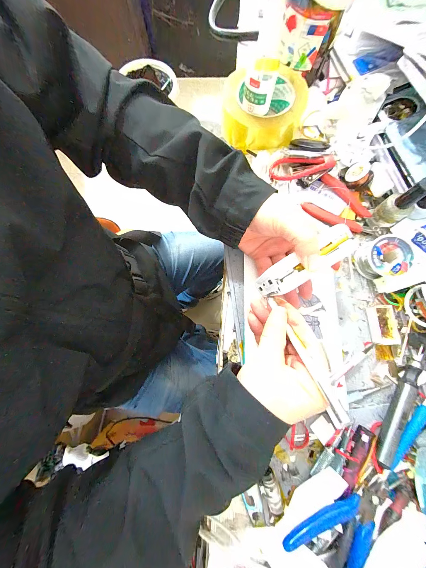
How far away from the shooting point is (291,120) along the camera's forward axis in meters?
0.29

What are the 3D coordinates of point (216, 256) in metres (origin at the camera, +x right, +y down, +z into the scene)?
(0.009, -0.081, 0.590)

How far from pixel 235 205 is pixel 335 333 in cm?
20.3

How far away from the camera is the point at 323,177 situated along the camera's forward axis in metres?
0.30

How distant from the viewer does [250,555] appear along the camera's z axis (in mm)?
212

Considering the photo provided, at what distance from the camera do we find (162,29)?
0.40 meters

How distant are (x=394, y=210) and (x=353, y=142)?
129mm

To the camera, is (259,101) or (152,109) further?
(259,101)

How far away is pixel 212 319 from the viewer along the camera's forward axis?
39.44 inches

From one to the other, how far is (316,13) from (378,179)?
0.22 metres

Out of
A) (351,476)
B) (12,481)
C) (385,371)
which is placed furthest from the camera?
(385,371)

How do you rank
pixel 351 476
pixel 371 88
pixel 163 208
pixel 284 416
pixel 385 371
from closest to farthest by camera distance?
pixel 284 416 → pixel 351 476 → pixel 385 371 → pixel 371 88 → pixel 163 208

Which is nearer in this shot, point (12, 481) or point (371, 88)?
point (12, 481)

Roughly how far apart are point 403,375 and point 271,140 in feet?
1.21

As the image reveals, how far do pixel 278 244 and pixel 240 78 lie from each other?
255 millimetres

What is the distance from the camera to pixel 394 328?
0.26m

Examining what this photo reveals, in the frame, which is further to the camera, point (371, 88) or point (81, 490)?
point (371, 88)

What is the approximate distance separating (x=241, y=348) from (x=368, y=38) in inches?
20.01

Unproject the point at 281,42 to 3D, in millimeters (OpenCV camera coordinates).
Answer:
(101, -356, 301)

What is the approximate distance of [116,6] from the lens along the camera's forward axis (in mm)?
388

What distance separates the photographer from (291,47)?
29.2cm

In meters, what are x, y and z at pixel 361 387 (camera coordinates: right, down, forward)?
(0.187, 0.130, 0.255)

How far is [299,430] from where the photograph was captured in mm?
247
